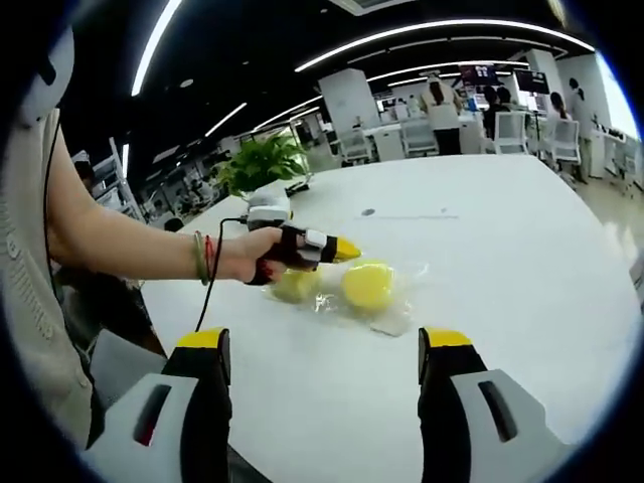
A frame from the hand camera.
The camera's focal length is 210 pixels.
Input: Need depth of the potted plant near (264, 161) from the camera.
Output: 74.9 cm
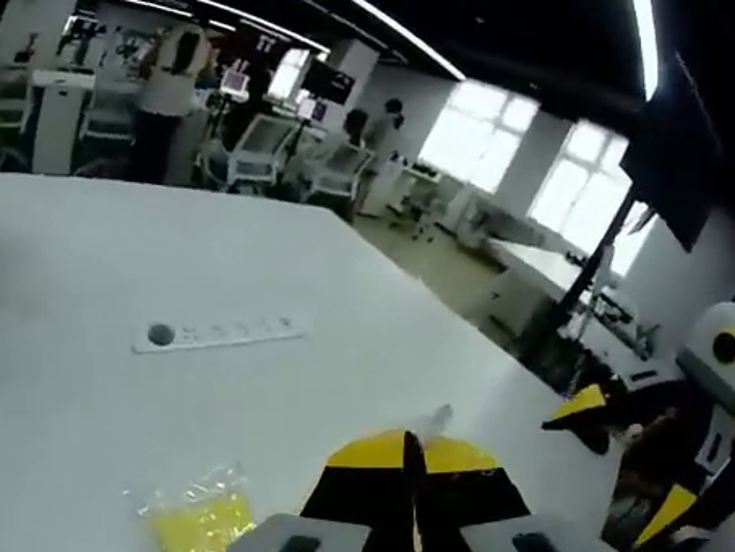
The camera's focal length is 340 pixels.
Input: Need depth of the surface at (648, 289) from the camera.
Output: 318.7 cm
